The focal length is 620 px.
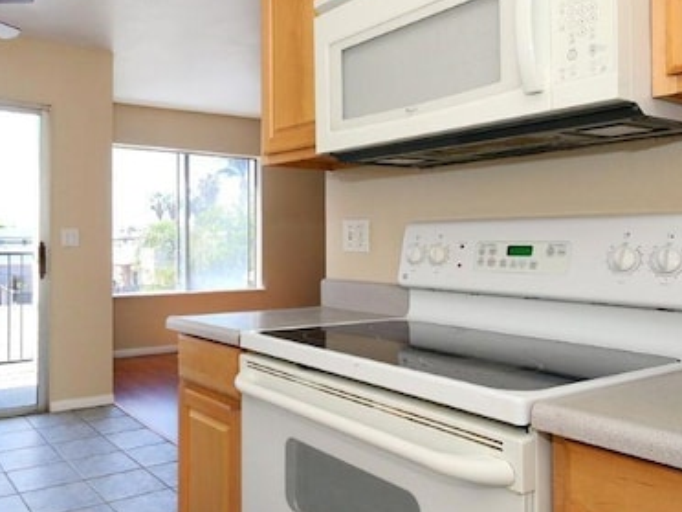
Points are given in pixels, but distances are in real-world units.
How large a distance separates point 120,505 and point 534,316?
1.84m

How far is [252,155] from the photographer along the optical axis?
20.5ft

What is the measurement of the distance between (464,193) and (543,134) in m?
0.45

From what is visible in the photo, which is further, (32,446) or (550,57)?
(32,446)

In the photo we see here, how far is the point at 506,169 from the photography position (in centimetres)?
163

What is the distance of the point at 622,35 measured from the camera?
105 cm

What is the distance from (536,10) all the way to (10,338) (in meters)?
3.99

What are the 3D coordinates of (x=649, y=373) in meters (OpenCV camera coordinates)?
(0.50, 0.19, 1.08)

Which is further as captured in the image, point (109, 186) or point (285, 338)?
point (109, 186)

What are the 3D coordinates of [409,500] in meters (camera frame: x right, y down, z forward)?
(0.11, 0.40, 1.06)

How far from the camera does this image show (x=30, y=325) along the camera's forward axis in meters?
3.75

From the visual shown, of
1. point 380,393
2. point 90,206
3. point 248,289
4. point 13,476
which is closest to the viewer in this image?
point 380,393

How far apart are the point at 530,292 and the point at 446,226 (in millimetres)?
321

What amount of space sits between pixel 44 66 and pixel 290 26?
2540mm

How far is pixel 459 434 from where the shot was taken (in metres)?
0.96

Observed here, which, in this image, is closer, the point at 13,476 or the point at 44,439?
the point at 13,476

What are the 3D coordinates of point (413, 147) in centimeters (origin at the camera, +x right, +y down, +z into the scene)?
(17, -26, 149)

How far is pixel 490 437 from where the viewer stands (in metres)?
0.92

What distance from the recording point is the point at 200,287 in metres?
6.02

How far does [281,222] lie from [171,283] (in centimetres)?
137

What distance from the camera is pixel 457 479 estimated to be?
95 cm

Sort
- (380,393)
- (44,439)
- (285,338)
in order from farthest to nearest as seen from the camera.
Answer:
1. (44,439)
2. (285,338)
3. (380,393)

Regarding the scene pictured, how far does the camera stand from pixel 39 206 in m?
3.67
